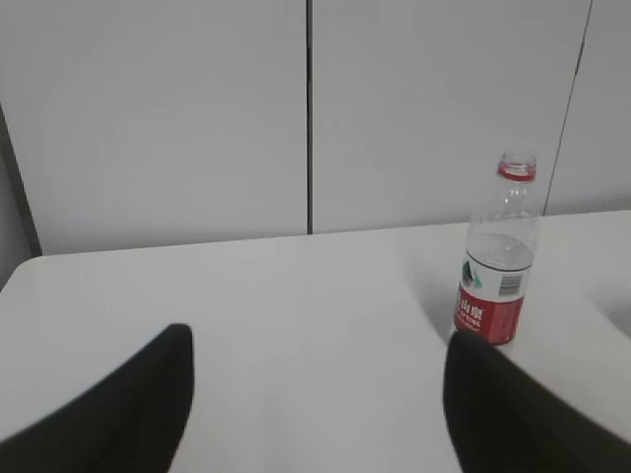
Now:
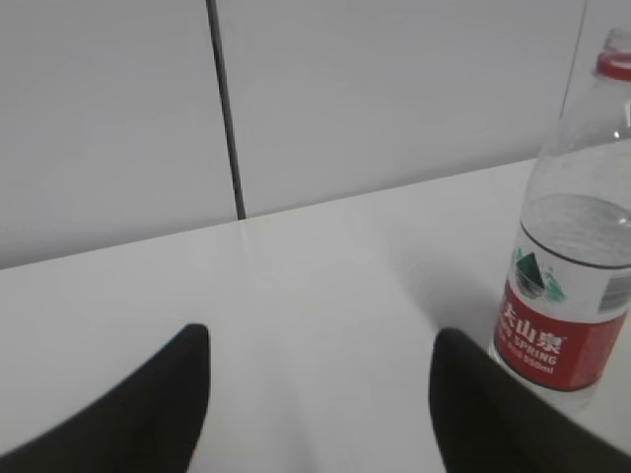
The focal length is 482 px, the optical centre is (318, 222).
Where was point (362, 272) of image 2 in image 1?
hidden
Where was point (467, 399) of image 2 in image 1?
on the gripper
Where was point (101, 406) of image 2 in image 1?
on the gripper
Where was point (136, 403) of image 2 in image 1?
on the gripper
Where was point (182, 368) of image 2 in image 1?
on the gripper
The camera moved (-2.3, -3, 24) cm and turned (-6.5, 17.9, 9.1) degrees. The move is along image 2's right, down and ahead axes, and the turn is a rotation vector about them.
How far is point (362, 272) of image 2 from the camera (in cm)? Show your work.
Same point in image 1: hidden, so can't triangulate
Depth by eye ≈ 44.1 cm
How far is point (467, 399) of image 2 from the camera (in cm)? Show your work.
Same point in image 1: it moves with the camera, so can't triangulate
Depth by eye ≈ 9.5 cm
